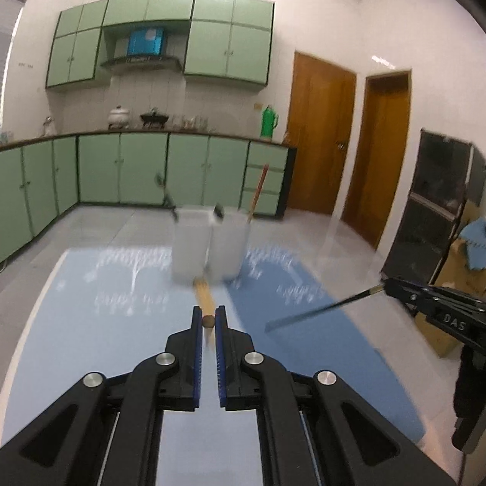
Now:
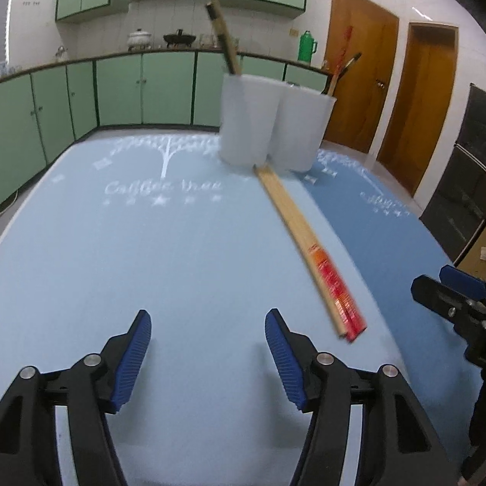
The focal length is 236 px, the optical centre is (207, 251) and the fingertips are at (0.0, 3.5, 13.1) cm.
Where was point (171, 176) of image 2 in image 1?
[137, 290]
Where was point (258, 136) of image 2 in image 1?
[196, 259]
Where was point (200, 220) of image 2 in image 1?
[153, 325]
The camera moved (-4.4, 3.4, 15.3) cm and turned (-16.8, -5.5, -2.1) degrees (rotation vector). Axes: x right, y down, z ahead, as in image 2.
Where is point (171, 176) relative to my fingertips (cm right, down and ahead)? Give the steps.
Same point in image 1: (137, 290)
Lens distortion: too large to triangulate
Depth ≈ 26.1 cm
Right of the camera ≈ -4.2 cm
Down from the camera ≈ -8.8 cm
From the fingertips = (right, down, depth) − fingertips = (-4.2, -8.8, 26.1) − (0.0, 3.5, 13.1) = (-4.2, -12.3, 13.0) cm
Between the fingers? no
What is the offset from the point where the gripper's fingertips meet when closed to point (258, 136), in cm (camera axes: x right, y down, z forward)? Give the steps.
Same point in image 1: (196, 259)
Lens distortion: too large to triangulate
Depth ≈ 27.0 cm
Right of the camera ≈ 6.5 cm
Down from the camera ≈ -14.8 cm
From the fingertips = (right, down, depth) − fingertips = (6.5, -14.8, 27.0) − (0.0, 3.5, 13.1) = (6.5, -18.3, 13.9) cm
Between the fingers? no
